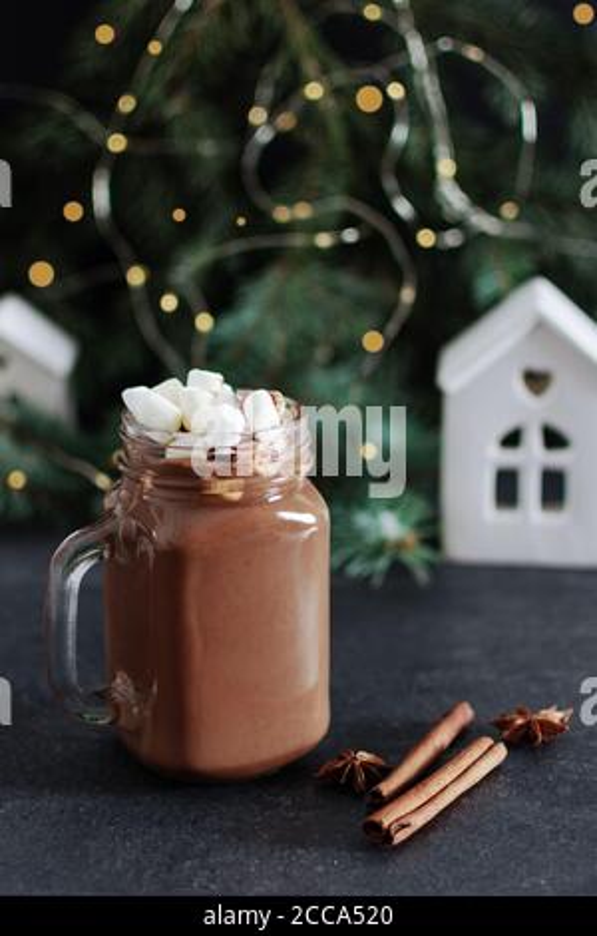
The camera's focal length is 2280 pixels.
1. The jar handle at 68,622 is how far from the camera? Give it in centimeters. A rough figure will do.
Approximately 82 cm.
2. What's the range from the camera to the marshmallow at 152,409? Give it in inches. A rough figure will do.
Approximately 31 in.
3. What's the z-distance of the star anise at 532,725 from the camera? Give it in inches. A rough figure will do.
Approximately 34 in.
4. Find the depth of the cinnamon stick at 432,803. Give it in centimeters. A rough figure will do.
Approximately 80 cm.
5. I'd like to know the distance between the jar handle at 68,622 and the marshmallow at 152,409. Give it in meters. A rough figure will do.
Approximately 0.09 m.
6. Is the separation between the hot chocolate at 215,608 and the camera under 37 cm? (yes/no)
No.
